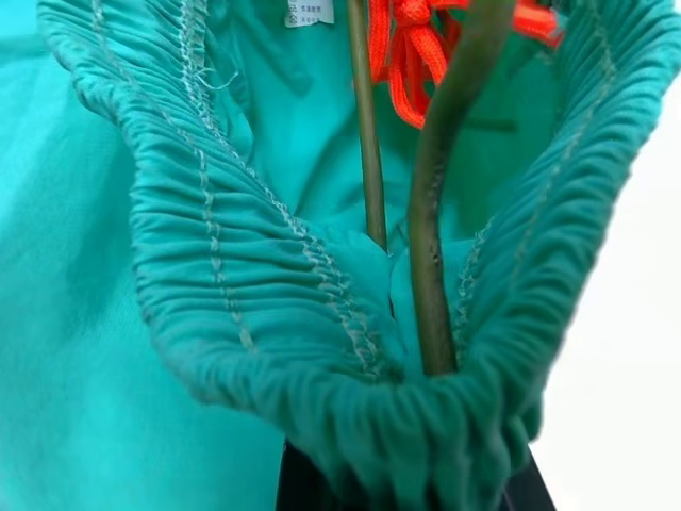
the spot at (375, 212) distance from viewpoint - 0.11 m
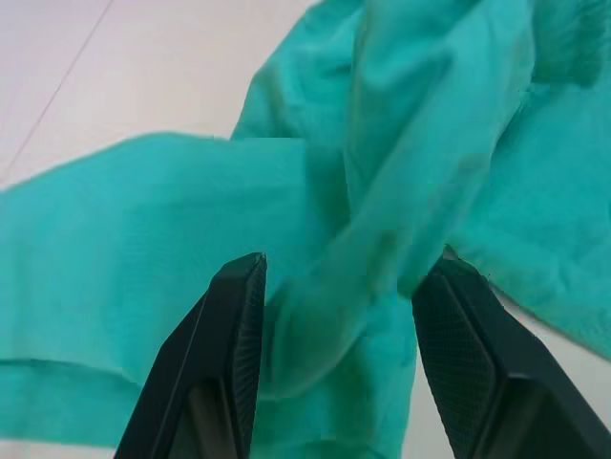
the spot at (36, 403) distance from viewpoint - 0.13 m
